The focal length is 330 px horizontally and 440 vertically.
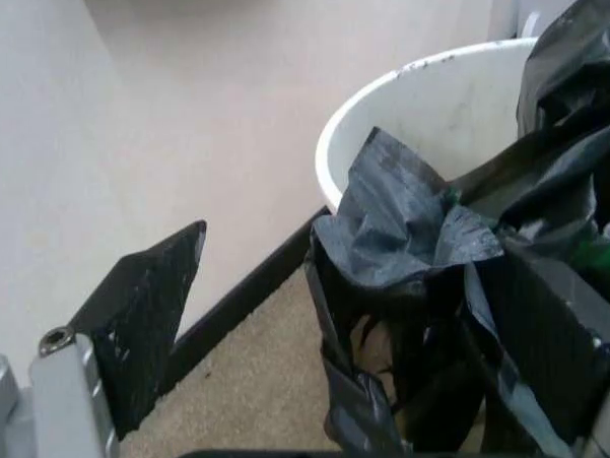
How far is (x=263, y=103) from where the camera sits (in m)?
0.508

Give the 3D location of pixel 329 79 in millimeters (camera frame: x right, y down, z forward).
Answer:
(43, -195, 576)

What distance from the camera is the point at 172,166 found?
17.56 inches

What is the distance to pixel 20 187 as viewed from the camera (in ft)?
1.151

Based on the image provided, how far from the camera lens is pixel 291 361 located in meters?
0.503

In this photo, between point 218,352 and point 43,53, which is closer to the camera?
point 43,53

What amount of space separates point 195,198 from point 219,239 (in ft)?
0.216

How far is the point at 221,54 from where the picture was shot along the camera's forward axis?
451mm

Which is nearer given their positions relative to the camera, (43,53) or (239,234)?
(43,53)

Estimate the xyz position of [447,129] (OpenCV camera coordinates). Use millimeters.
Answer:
(165, -86, 380)

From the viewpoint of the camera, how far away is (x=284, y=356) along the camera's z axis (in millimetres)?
510

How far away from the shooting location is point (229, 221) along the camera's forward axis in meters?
0.523

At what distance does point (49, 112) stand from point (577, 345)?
1.478 feet

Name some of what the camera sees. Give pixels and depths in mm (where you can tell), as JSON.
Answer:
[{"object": "bag", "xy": [411, 233]}, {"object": "bin", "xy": [442, 101], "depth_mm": 369}]

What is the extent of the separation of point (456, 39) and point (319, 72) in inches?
17.20

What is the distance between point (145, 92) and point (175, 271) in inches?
14.47

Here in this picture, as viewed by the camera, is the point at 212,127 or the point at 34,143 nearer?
the point at 34,143

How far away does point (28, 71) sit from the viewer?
0.333 meters
